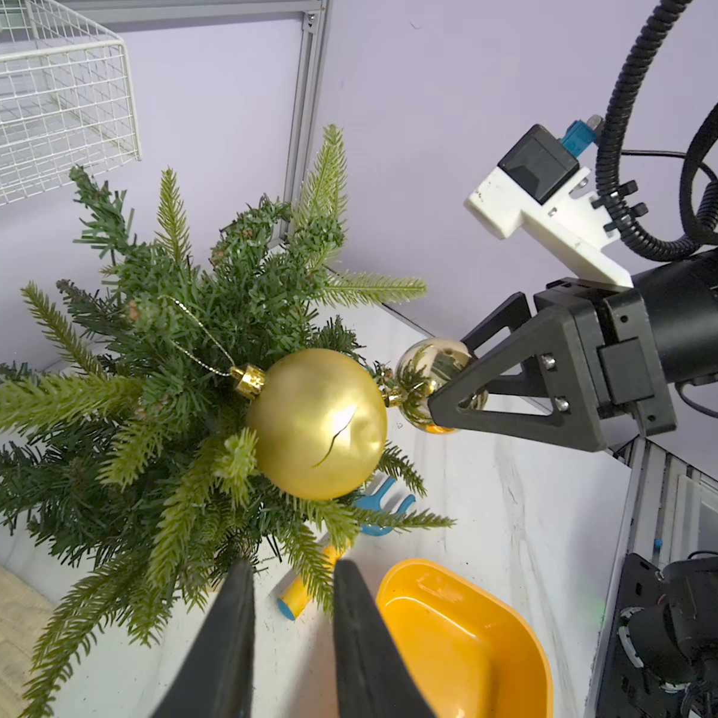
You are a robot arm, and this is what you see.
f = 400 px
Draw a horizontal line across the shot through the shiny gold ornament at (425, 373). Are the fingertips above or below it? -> below
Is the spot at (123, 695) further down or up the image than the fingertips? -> down
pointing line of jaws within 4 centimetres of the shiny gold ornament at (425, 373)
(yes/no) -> no
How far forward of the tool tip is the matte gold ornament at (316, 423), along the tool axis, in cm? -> about 5.7 centimetres
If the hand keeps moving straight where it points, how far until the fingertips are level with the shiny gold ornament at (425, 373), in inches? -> about 6.3 inches
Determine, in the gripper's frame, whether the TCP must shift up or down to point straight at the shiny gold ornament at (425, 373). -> down
